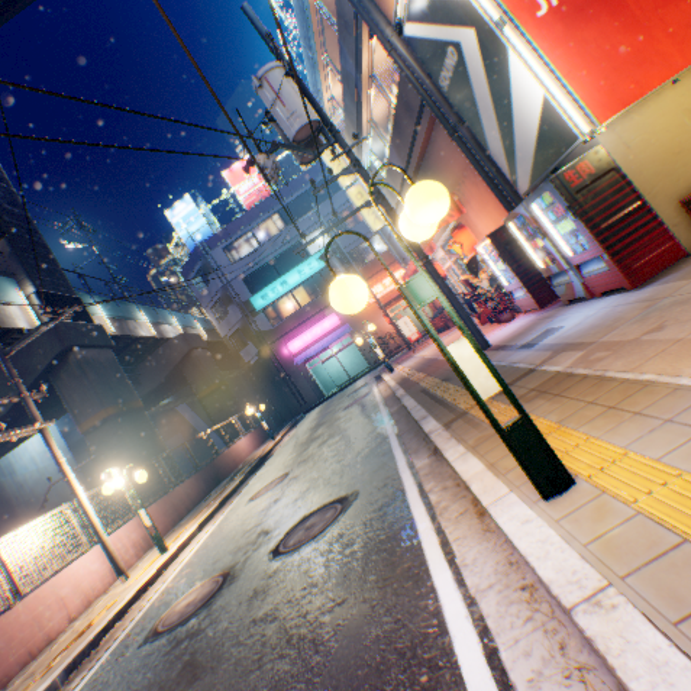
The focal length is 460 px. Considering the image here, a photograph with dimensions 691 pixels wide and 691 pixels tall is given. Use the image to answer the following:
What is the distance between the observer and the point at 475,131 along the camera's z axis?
9634mm

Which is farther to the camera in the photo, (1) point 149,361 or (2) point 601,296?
(1) point 149,361

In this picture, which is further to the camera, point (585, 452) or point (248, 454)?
point (248, 454)

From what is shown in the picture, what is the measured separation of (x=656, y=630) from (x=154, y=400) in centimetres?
3421

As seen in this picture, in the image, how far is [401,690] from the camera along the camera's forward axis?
8.87 feet

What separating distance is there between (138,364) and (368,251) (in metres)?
19.3

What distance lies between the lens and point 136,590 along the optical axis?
8.83 metres

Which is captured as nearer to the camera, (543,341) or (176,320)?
(543,341)

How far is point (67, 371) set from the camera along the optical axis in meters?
17.9

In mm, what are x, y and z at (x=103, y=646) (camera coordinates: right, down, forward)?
(-3814, 4696, 7244)

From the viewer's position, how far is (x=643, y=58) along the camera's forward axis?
709 centimetres

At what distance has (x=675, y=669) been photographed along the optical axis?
5.65ft

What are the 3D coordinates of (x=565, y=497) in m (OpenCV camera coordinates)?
(1.35, 0.93, 3.09)

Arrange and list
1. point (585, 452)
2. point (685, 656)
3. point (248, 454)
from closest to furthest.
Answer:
1. point (685, 656)
2. point (585, 452)
3. point (248, 454)

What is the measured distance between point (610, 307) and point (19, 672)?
11.4m

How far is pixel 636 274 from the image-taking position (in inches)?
282

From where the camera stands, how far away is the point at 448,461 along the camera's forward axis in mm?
5126

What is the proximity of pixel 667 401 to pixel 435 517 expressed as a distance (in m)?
2.12

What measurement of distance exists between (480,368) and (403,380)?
11.3m

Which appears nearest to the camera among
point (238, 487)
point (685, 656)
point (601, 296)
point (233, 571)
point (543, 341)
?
point (685, 656)

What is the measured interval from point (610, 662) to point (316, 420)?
69.8 ft

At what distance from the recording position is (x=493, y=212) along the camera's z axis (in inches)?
467

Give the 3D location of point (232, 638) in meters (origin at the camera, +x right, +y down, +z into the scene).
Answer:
(-1.14, 2.88, 4.69)
